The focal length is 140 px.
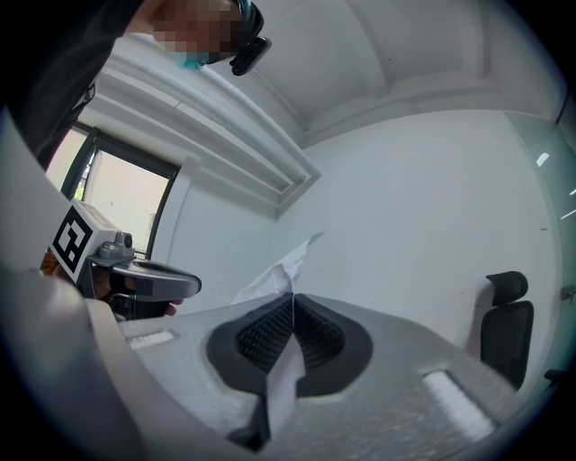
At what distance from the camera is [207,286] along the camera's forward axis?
932 millimetres

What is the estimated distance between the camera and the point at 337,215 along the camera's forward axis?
109.7 centimetres

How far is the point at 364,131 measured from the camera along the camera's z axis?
3.741 feet

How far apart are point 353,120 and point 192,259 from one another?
2.331 metres

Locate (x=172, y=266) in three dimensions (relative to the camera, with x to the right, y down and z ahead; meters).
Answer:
(-0.822, 0.279, 0.758)

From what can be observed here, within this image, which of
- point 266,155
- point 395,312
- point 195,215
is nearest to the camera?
point 395,312

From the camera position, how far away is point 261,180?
4.657ft

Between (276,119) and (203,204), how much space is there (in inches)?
58.83

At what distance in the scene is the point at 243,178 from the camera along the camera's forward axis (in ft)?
4.169

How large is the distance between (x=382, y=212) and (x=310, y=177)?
0.828 meters

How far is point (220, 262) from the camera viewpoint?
104.1 centimetres

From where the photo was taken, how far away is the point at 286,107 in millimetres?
1694

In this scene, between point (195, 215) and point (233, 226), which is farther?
point (233, 226)

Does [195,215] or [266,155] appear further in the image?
[266,155]

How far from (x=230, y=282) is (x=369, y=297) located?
1.089 meters

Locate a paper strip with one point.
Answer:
[283, 378]

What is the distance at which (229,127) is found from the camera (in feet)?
2.767

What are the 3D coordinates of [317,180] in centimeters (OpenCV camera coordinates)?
(27.9, -47.2, 135.7)
